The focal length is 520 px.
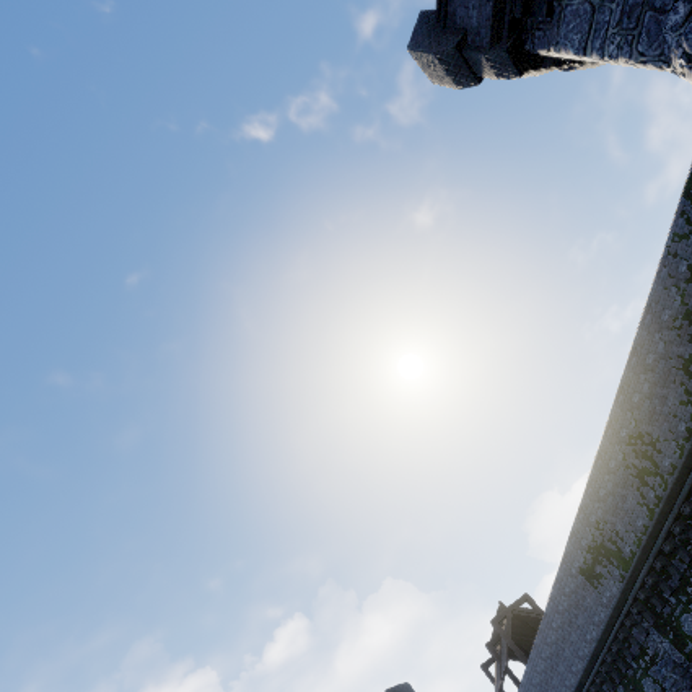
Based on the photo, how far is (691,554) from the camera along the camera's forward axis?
16.2m

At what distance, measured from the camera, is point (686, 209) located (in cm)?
1223

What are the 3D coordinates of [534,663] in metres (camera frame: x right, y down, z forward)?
(9.77, 16.29, 26.47)

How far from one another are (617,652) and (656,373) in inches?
525

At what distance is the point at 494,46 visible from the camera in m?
11.9

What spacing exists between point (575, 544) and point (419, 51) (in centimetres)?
1859

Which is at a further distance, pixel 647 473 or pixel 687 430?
pixel 647 473

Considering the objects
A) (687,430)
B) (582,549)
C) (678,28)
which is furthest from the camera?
(582,549)

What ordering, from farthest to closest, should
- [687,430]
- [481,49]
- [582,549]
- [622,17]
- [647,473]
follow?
[582,549]
[647,473]
[687,430]
[481,49]
[622,17]

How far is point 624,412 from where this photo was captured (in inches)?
630

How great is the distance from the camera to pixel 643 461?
15995 mm

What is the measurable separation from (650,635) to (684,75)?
1951 centimetres

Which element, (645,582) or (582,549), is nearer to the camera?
(645,582)

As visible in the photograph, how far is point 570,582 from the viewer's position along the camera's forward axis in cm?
2148

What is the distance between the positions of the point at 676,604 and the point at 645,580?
1201 mm

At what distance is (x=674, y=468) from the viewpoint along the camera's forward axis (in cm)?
1506

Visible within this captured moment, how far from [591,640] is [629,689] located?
7.98 ft

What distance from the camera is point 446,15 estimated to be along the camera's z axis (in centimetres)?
1282

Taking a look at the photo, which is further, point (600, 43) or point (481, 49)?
point (481, 49)

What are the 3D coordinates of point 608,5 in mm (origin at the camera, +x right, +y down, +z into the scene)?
(5156, -6688, 9769)

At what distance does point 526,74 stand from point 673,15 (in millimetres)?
5718

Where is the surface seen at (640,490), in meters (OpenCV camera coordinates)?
(9.68, 4.73, 16.52)

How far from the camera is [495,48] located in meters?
11.9
